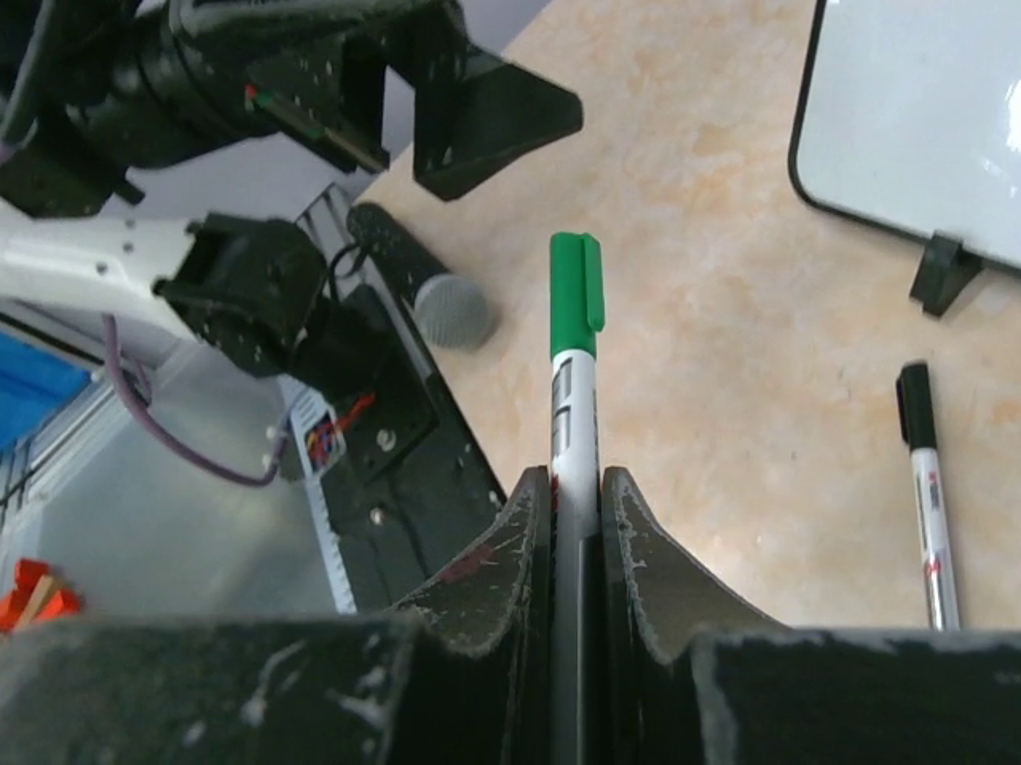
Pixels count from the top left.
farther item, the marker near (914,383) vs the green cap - The marker.
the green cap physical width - 12 mm.
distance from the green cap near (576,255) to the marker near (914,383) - 189 mm.
